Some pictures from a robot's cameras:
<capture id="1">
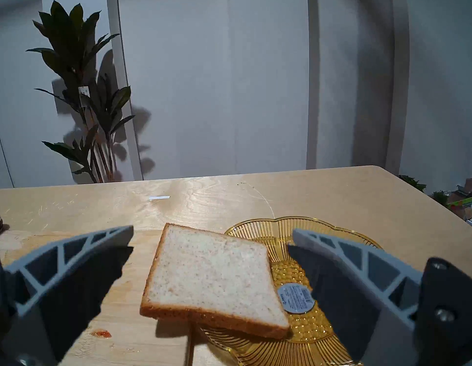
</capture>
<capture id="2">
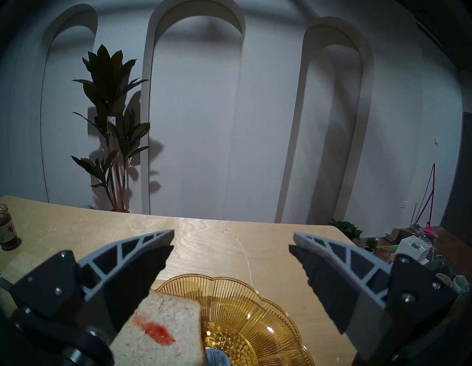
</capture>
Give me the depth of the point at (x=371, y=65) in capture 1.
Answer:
1.74 meters.
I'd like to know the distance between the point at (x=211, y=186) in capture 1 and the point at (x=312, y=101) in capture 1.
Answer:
1.57 meters.
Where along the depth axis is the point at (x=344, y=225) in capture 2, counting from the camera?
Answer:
1.67 meters.
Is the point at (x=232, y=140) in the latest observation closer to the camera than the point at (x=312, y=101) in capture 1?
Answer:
Yep.
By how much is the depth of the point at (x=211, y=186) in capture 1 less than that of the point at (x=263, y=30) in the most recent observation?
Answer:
0.78 meters.
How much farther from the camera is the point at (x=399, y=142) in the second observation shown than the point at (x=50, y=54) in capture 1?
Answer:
0.57 meters.
